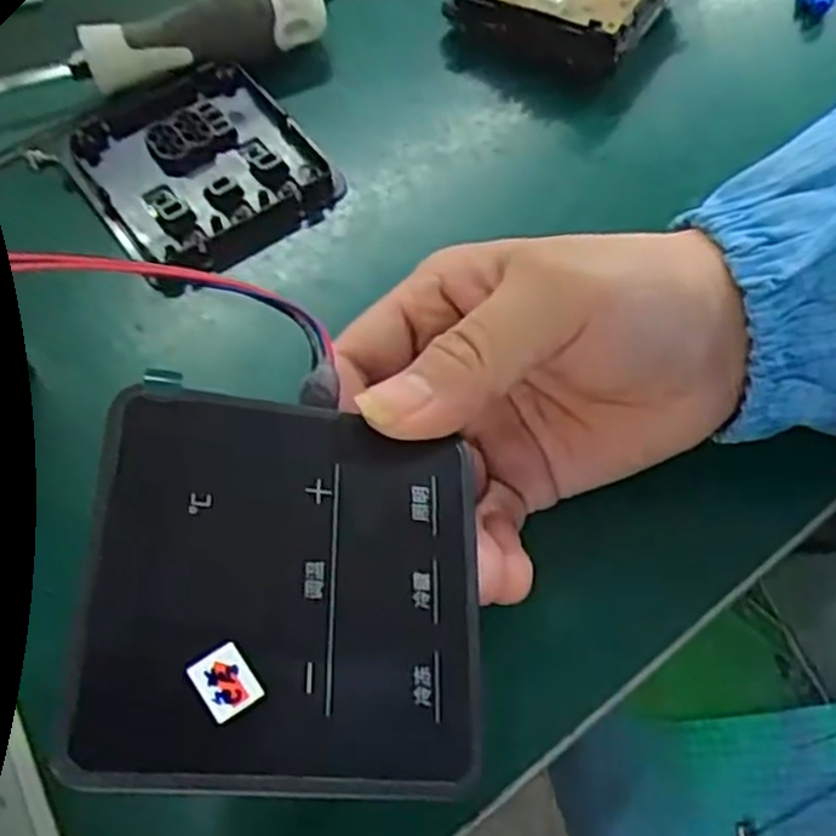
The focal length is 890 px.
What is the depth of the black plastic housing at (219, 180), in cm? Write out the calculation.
Endpoints: (113, 238), (287, 113)
Actual size ≈ 8.3 cm
Size in pixels = √((287 − 113)² + (238 − 113)²) = 214 px
Distance = focal length × actual size / size in pixels = 890 × 8.3 / 214 = 34.5 cm
